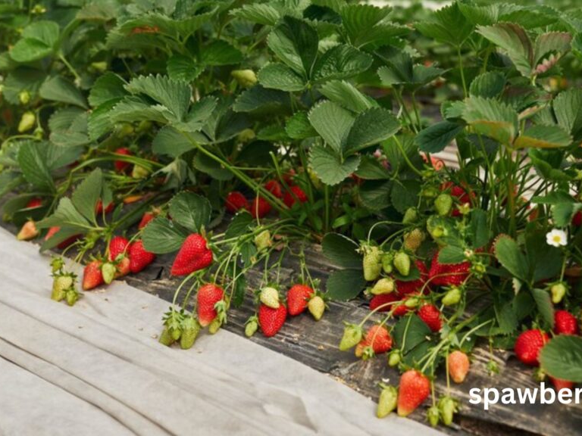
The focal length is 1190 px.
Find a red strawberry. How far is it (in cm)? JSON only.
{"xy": [412, 392], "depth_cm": 115.6}
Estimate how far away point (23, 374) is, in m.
1.28
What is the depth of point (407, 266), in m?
1.26
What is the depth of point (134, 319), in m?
1.39
